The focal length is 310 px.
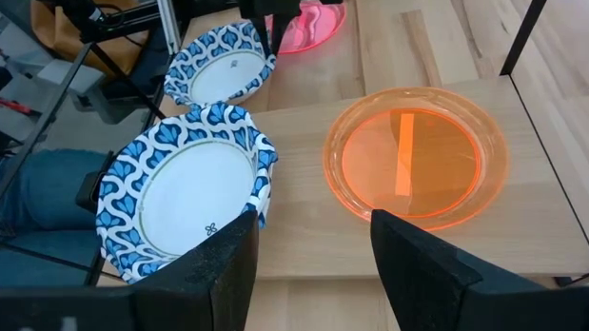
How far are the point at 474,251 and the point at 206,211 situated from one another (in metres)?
0.232

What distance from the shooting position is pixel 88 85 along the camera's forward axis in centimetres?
90.0

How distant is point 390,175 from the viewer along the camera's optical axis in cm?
29.0

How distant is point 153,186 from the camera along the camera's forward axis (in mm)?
315

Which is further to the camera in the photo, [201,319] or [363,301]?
[363,301]

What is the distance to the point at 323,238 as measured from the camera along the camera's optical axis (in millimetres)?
278

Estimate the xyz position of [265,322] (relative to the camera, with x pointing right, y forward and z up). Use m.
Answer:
(-0.028, 0.294, -0.152)

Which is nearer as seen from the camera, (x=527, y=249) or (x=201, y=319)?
(x=201, y=319)

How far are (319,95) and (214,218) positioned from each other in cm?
23.4

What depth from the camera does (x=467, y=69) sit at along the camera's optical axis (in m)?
0.391

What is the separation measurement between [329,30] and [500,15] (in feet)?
0.777

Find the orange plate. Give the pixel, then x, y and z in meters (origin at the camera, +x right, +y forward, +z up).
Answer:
[417,162], at (0.114, 0.288, 0.003)

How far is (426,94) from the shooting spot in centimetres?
31.2

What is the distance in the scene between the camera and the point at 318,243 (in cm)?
27.6

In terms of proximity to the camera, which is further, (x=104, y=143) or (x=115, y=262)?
(x=104, y=143)

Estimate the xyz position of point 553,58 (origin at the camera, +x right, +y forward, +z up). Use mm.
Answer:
(307, 369, 127)

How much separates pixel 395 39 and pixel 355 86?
4.06 inches

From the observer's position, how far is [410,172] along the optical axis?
285 mm
